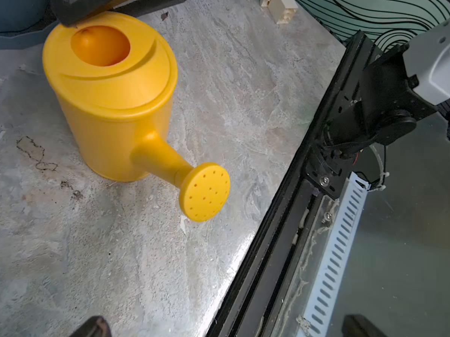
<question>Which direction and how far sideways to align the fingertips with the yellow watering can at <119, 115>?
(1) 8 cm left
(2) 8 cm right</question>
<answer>(1)</answer>
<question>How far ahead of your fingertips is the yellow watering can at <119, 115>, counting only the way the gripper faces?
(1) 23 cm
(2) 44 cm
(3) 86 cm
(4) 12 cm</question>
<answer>(4)</answer>
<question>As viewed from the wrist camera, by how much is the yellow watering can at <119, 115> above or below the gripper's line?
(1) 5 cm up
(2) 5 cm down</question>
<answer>(1)</answer>
